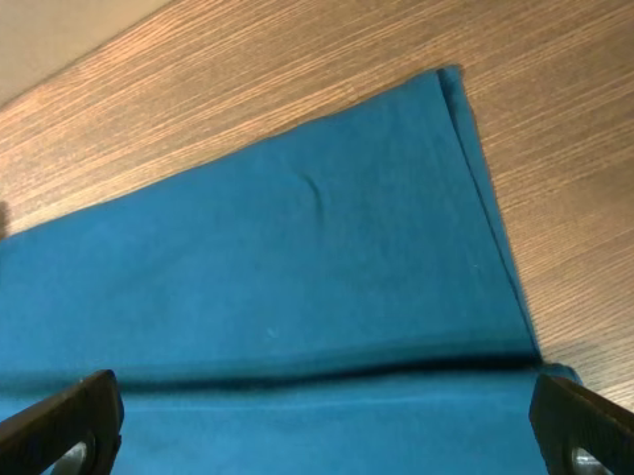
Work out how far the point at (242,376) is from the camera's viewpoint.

about 34.9 centimetres

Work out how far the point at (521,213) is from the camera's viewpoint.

about 31.2 centimetres

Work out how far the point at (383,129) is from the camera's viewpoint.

about 33.2 centimetres

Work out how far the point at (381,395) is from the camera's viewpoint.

about 32.6 centimetres

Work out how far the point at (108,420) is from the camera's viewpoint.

about 9.1 centimetres

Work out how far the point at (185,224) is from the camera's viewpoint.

about 36.2 centimetres

